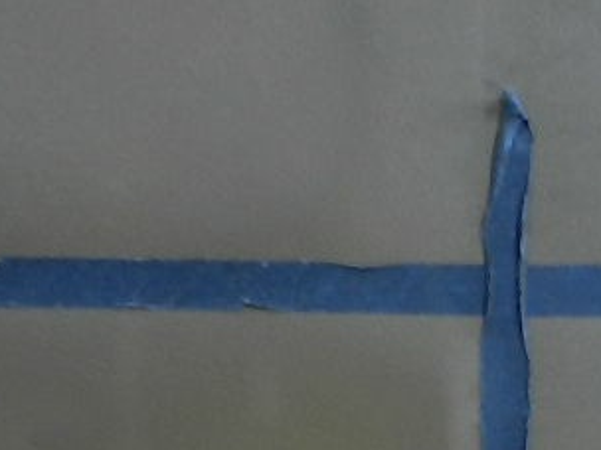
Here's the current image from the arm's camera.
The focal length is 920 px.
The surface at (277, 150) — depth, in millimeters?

179mm

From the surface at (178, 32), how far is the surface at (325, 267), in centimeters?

5.4cm

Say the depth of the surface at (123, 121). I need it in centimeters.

17.8cm

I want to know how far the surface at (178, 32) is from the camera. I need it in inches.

7.1in

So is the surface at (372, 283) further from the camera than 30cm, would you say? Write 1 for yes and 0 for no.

0

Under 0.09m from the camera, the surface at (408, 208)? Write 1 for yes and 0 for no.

0

